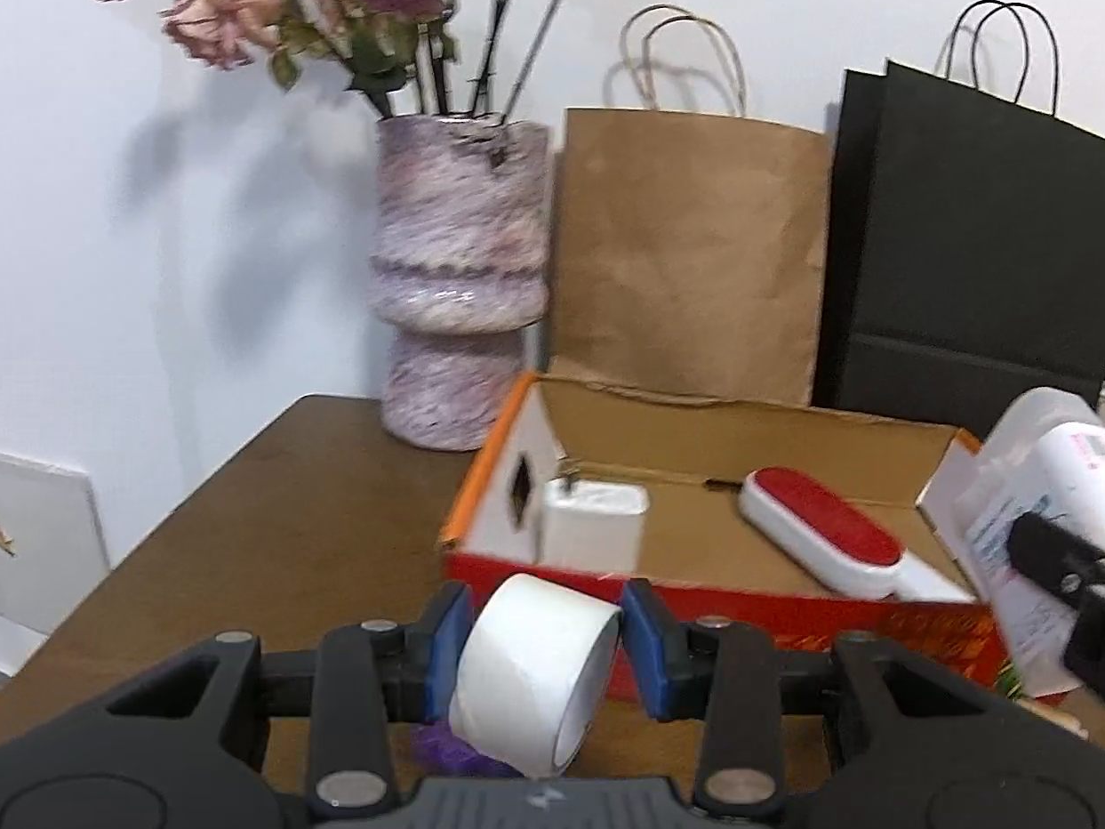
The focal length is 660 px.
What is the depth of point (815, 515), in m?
0.38
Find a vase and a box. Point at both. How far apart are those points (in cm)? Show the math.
Vase: pixel (460, 237), depth ≈ 41.4 cm
Box: pixel (687, 450), depth ≈ 46.1 cm
Offset in the image plane ≈ 20.8 cm
Depth offset = 46.1 − 41.4 = 4.7 cm
Total distance = √(offset in the image plane² + depth offset²) = √(20.8² + 4.7²) = 21.3 cm
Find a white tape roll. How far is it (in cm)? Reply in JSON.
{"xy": [540, 655], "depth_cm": 12.6}
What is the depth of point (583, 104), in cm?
49.0
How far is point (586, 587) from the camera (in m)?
0.24
